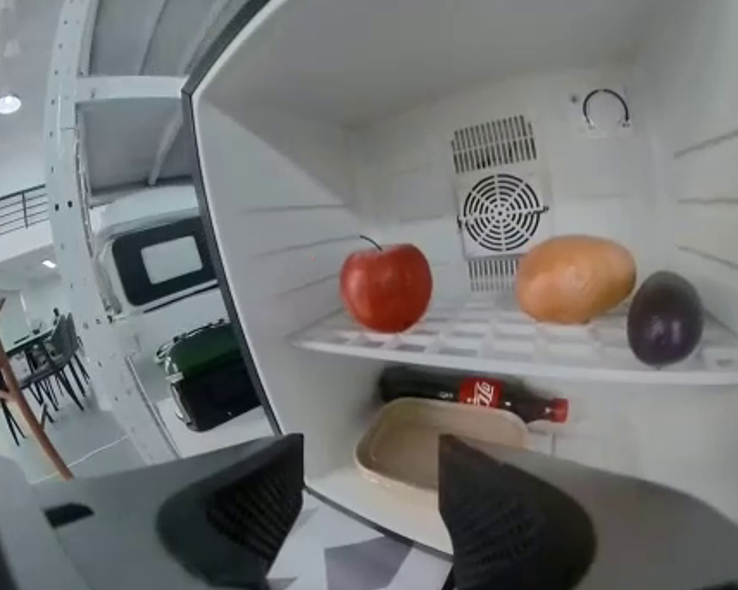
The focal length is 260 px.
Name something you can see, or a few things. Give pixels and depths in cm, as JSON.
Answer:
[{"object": "container", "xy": [416, 439], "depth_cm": 27.7}, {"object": "bottle", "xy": [476, 390], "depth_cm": 27.9}]

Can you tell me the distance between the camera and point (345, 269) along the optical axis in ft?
0.68

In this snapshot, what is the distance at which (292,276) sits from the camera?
251mm

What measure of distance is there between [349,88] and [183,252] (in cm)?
49.2

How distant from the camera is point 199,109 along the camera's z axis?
0.17 m

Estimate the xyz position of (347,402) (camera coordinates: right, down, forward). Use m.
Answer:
(-0.027, 0.135, 0.309)

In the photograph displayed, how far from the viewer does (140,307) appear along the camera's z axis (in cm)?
43.0

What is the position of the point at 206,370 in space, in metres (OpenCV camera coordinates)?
(-0.430, 0.193, 0.603)

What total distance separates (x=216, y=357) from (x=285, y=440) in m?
0.66

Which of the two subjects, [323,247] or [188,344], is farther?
[188,344]

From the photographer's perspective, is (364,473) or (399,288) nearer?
(399,288)

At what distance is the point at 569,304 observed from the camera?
146 millimetres

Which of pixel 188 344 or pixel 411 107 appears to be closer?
pixel 411 107

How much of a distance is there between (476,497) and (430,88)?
0.32m

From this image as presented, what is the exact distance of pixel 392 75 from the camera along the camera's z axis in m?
0.20

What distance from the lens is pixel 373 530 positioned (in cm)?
22.6

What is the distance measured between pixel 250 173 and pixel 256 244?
65 millimetres

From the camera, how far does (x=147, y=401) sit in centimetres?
34.6
